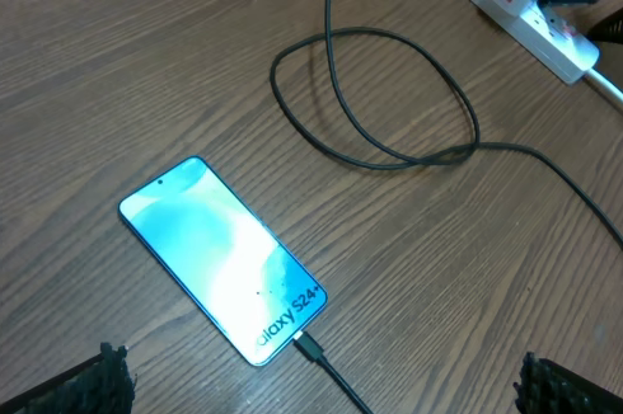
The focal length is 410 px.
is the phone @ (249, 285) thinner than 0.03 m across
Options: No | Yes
No
